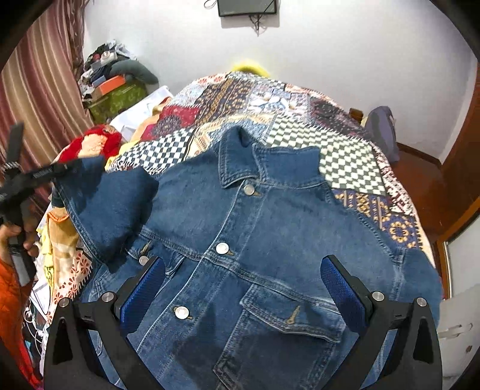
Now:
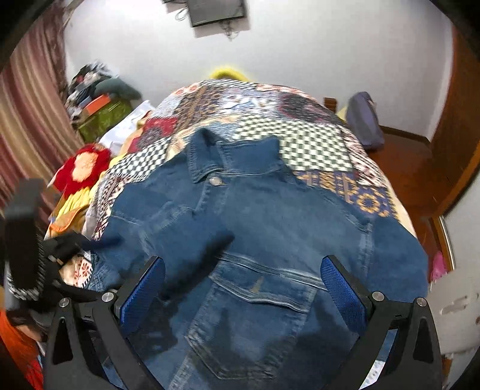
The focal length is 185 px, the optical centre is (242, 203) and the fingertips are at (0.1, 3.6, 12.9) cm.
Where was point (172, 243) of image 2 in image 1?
[195, 256]
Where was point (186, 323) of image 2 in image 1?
[214, 355]
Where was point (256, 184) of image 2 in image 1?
[294, 199]
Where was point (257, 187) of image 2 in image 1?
[295, 203]
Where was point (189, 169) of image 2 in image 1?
[219, 171]
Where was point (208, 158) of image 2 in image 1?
[243, 162]
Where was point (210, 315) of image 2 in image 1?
[241, 347]
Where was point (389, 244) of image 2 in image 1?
[417, 278]
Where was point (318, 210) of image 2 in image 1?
[356, 237]
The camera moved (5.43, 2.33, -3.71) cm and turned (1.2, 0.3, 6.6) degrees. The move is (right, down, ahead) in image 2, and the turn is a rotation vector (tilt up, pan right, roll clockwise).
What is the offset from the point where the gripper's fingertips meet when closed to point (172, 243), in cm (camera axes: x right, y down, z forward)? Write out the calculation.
In image 1: (195, 256)
Lens distortion: too large to triangulate
Depth ≈ 23.4 cm
Right of the camera ≈ -9.5 cm
Down from the camera ≈ 5.5 cm
From the fingertips = (right, down, depth) − fingertips = (-9.5, 5.5, 23.4) − (0.1, 3.6, 12.9) = (-9.6, 1.9, 10.5) cm
Between the fingers? no
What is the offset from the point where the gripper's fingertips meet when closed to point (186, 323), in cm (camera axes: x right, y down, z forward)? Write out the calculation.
In image 1: (214, 355)
Lens distortion: too large to triangulate
Depth ≈ 18.0 cm
Right of the camera ≈ -6.7 cm
Down from the camera ≈ 14.4 cm
From the fingertips = (right, down, depth) − fingertips = (-6.7, 14.4, 18.0) − (0.1, 3.6, 12.9) = (-6.8, 10.8, 5.1) cm
Between the fingers? no
